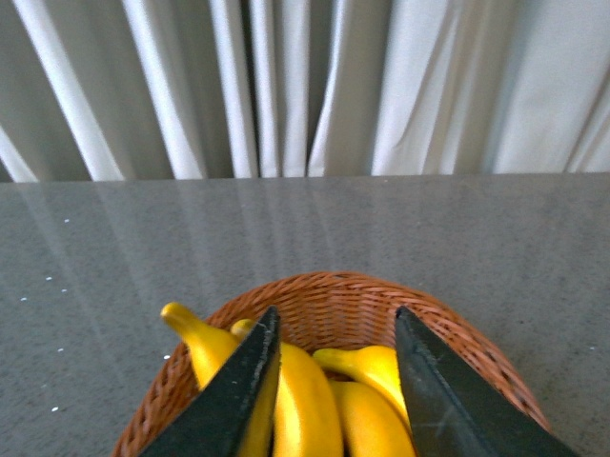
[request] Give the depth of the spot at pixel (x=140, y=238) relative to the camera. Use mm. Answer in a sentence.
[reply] The camera is 485 mm from the spot at pixel (x=140, y=238).
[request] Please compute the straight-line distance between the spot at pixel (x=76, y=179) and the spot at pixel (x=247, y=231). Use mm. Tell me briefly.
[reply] Around 372 mm, point to point.
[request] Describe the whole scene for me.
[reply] A gripper with two dark fingers is over a brown woven basket holding several yellow bananas, which look like they could be toys. The basket sits on a dark grey speckled surface. Pale curtains hang behind it.
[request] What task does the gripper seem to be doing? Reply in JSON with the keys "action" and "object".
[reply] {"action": "reaching into a basket, either to pick up or put down", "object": "banana"}
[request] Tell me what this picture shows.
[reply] A dark two-fingered gripper reaches into a woven basket of yellow bananas on a grey speckled surface, with light curtains in the background.
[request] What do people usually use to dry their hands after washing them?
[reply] A towel
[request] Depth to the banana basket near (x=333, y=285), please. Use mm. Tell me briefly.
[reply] Estimated at 310 mm.
